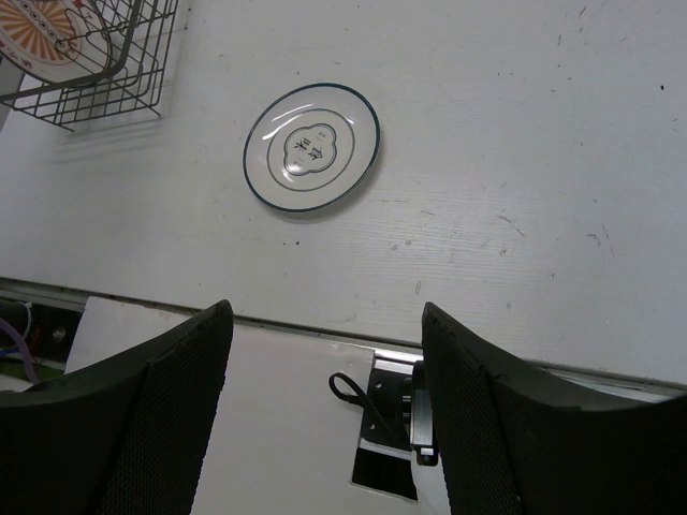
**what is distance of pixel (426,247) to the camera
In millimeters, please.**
456

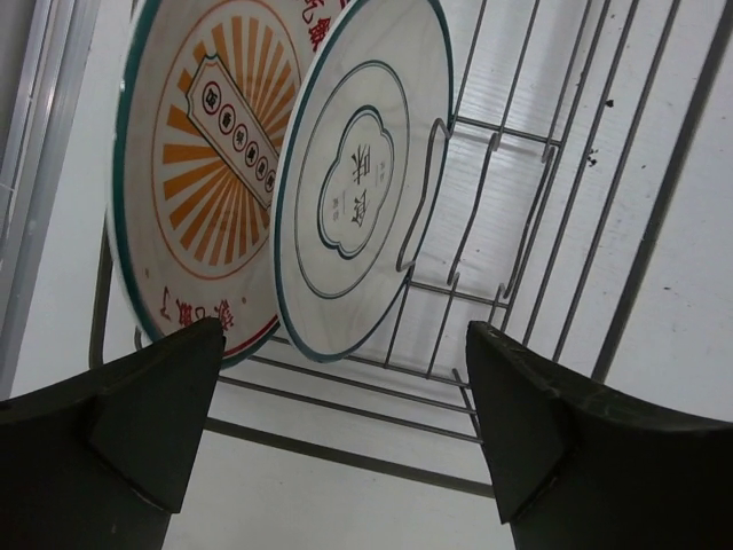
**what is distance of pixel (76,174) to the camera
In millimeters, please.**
320

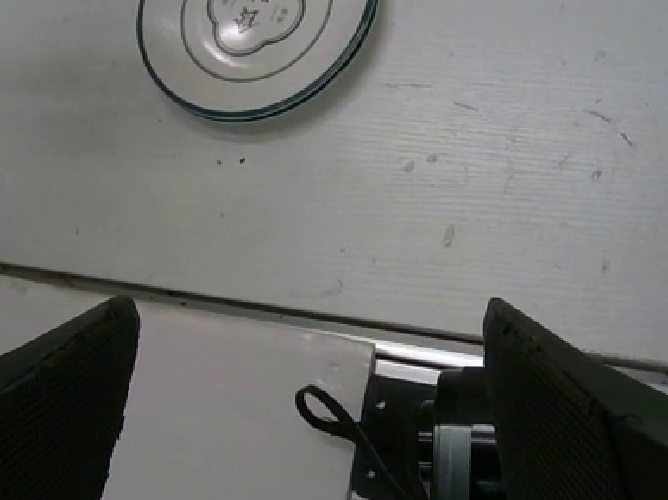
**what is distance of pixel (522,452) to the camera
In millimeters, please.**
117

